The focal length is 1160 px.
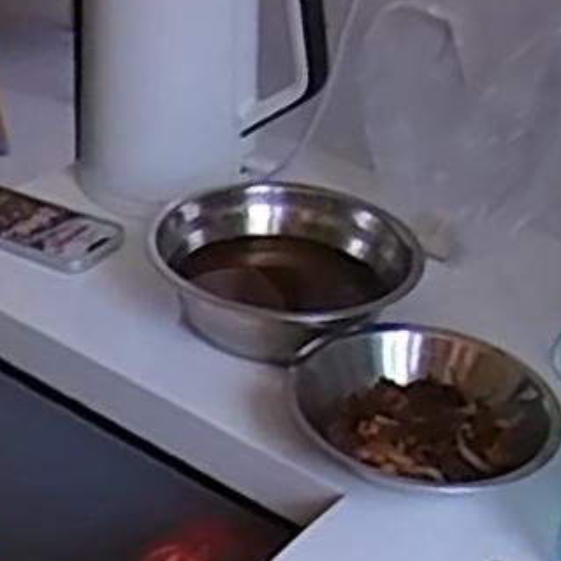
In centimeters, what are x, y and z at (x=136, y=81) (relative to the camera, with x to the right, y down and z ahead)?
(-11.8, -16.1, 95.6)

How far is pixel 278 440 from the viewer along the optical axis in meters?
0.73

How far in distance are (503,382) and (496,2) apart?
34.3cm

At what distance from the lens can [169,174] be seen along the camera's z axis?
97.6 centimetres

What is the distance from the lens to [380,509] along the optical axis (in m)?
0.70

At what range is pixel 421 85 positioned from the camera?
1.00m

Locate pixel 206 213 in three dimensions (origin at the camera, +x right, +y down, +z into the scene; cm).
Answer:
(-5.5, -4.9, 86.8)

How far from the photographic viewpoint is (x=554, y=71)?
93.1 cm

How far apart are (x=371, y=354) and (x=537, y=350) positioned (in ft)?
0.61

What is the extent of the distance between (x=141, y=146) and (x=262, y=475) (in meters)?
0.34

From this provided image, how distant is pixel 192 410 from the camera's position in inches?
30.19

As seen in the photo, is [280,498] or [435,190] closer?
[280,498]

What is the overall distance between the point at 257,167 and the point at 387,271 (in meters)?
0.19

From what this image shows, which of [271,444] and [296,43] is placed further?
[296,43]

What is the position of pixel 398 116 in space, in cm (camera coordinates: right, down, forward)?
(9.7, -13.5, 98.7)

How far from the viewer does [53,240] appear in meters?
0.92

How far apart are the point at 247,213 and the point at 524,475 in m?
0.30

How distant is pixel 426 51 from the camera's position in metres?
1.00

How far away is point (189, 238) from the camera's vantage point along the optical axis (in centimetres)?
83.9

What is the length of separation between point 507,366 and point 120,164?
1.249 ft
